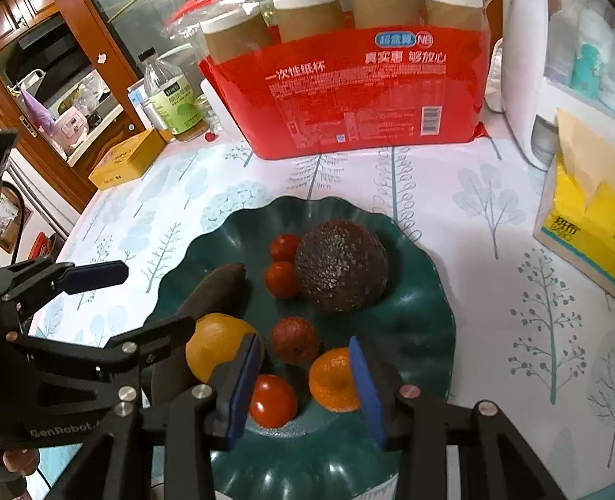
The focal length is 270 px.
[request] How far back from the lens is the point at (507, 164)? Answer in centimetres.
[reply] The point at (507, 164) sits about 23.0 centimetres away.
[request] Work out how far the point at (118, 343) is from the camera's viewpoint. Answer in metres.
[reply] That's 0.093 metres.
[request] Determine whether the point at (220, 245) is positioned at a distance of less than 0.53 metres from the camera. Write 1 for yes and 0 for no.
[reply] 1
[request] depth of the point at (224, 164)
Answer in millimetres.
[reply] It's about 348 millimetres away.
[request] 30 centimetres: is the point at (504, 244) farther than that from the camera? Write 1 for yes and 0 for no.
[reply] 0
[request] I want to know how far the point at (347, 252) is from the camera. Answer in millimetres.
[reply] 154 millimetres, roughly.
